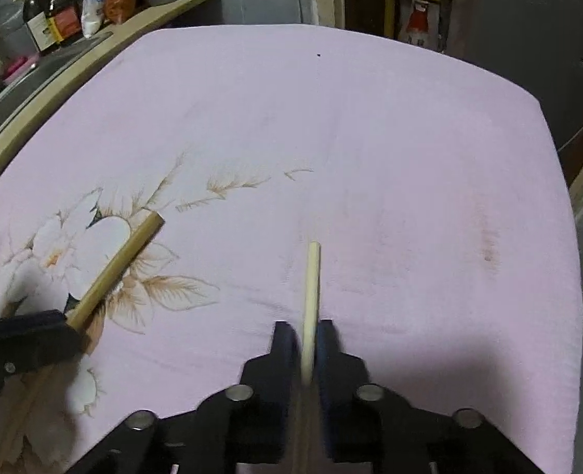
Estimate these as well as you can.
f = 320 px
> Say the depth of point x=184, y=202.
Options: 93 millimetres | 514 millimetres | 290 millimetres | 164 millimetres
164 millimetres
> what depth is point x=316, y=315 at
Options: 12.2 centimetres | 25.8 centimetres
12.2 centimetres
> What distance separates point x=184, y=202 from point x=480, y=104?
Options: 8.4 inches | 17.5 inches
8.4 inches
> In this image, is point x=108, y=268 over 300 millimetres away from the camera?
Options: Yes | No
No
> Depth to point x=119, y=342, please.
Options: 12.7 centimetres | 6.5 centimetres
12.7 centimetres
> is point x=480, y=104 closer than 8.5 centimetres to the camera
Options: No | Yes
No
